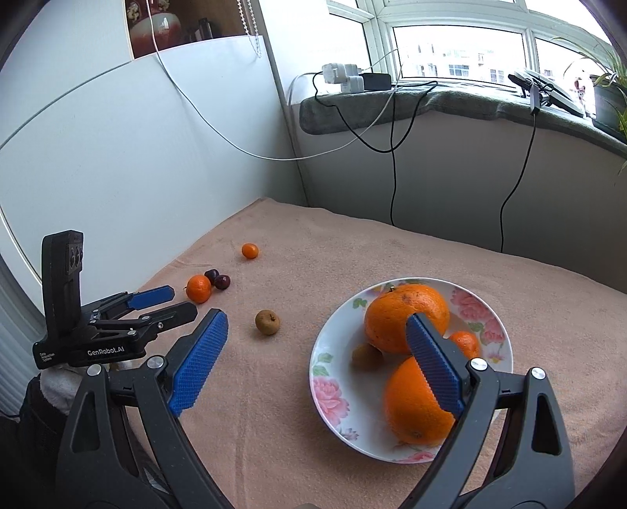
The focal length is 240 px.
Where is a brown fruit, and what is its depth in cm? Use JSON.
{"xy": [266, 320], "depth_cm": 25.3}
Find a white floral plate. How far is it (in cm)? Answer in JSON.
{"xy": [347, 396], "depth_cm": 17.2}
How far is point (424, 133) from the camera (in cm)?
35.9
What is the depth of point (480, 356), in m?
0.163
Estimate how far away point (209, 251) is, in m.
0.422
